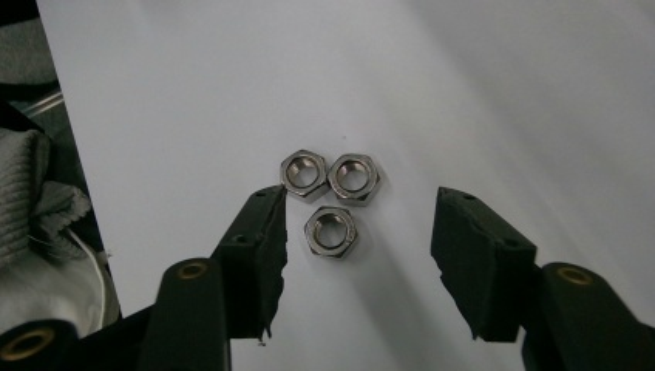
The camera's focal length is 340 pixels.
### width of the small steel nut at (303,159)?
20 millimeters

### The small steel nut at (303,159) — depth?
155 millimeters

